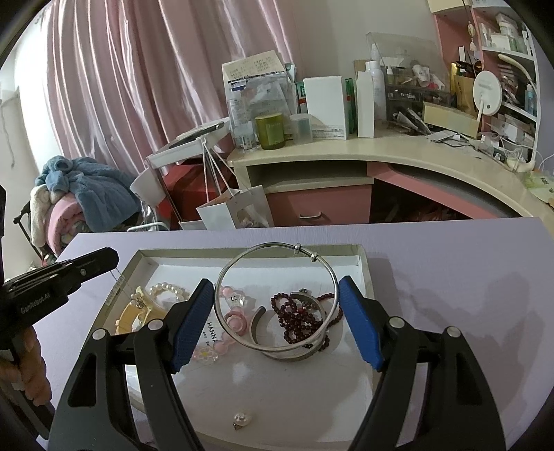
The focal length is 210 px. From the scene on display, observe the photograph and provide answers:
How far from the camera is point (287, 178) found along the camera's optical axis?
2.001ft

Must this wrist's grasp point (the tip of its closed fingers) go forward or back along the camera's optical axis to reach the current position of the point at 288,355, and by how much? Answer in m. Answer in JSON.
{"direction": "forward", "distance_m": 0.023}

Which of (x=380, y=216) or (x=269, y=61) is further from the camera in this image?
(x=380, y=216)

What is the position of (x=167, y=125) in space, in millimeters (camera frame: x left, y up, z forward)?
(498, 458, 812)

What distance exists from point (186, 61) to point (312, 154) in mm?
677

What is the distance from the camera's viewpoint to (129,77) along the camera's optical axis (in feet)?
2.01

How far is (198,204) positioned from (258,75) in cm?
46.1

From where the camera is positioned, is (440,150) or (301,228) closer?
(301,228)

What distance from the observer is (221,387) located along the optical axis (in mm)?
138

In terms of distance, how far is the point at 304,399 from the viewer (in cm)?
12.2

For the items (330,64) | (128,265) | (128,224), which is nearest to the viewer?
(128,265)

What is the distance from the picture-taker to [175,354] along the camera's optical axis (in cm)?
6.1

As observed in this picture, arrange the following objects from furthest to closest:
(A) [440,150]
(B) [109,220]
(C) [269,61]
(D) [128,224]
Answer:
1. (D) [128,224]
2. (B) [109,220]
3. (C) [269,61]
4. (A) [440,150]

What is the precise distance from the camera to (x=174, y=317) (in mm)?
77

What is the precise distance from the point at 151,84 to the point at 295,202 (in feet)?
2.72

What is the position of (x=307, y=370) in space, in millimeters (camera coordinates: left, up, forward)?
(-25, -116, 141)

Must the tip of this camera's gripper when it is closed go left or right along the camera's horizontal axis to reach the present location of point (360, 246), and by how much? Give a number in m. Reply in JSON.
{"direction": "right", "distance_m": 0.081}

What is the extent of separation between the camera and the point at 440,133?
499mm

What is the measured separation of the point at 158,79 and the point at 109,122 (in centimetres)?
39.3

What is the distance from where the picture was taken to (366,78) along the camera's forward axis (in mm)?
441

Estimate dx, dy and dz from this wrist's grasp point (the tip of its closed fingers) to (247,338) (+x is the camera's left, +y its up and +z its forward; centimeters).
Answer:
(2.7, -6.5, 4.3)

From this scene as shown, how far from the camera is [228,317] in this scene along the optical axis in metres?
0.18

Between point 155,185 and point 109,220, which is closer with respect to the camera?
point 155,185

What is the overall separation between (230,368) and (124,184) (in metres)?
1.18

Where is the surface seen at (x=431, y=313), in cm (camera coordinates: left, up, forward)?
(-14.5, -8.2, 14.8)

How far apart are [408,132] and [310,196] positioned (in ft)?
1.33

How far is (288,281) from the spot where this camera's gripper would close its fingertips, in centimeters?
8.7
